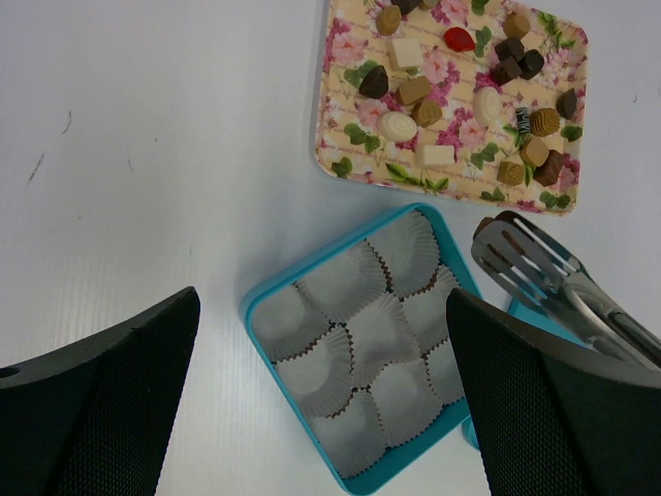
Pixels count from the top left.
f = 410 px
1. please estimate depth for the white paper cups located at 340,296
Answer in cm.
36
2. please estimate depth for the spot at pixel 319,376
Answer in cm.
36
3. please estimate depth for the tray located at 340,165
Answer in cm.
37
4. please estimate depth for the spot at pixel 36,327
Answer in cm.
30
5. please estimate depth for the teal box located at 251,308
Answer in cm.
30
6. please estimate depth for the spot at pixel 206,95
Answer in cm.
34
